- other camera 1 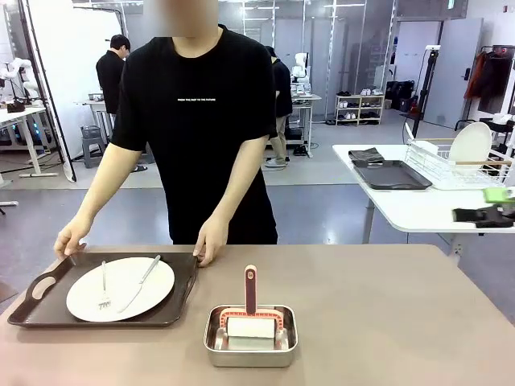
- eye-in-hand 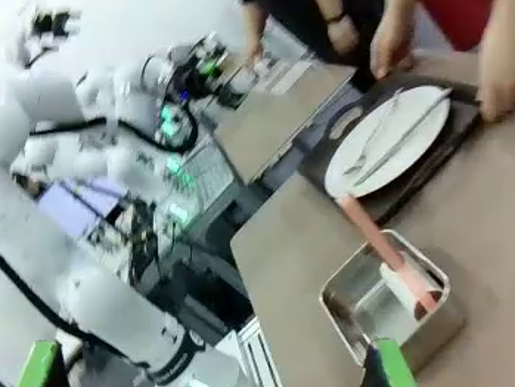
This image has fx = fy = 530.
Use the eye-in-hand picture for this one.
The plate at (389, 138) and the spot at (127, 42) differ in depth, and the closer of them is the plate at (389, 138).
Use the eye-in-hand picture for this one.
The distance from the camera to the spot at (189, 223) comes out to 2066 mm.
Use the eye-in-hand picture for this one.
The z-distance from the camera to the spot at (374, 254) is 671 mm.
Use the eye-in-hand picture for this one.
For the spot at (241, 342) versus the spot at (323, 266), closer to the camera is the spot at (323, 266).
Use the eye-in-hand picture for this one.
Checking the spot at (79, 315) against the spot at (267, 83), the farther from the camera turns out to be the spot at (267, 83).
